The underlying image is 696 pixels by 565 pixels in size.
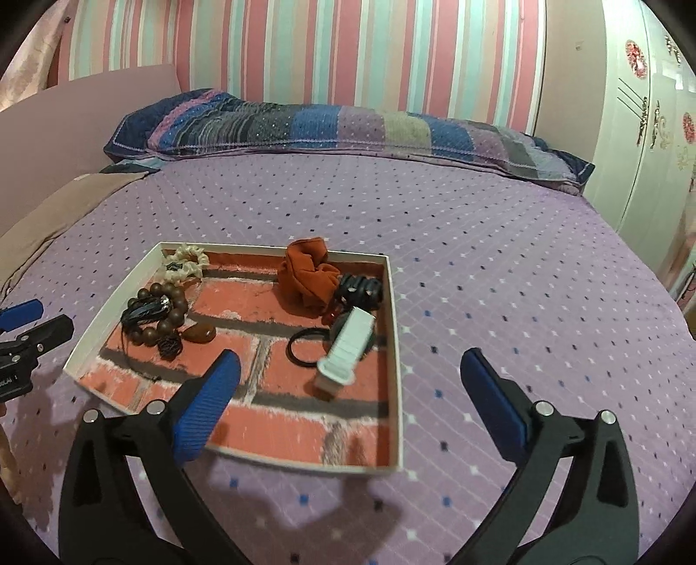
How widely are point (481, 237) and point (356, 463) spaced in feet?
1.39

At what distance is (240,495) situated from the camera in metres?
0.14

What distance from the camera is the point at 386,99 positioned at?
124.4 centimetres

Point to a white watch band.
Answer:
(348,343)

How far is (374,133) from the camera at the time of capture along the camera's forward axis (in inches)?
32.21

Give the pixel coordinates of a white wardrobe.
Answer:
[644, 109]

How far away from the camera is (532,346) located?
257mm

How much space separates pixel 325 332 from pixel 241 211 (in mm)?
329

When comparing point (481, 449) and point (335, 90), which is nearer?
point (481, 449)

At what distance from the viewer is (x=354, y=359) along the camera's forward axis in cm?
19.7

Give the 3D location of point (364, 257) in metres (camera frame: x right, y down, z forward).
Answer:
(0.020, -0.023, 0.325)

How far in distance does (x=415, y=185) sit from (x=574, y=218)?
555mm

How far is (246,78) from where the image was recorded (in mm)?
1179

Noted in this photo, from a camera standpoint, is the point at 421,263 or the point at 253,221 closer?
the point at 421,263

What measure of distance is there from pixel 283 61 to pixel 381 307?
154.2 centimetres

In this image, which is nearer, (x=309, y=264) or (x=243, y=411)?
(x=243, y=411)

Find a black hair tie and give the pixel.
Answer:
(304, 348)

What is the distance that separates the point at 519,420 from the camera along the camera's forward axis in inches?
2.40

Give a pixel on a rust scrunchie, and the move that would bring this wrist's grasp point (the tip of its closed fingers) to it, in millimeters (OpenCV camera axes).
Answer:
[304, 274], offset (-42, -38, 129)

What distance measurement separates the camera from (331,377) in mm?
187

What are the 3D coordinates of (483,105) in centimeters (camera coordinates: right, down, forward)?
(78.6, -98.5, 117.6)
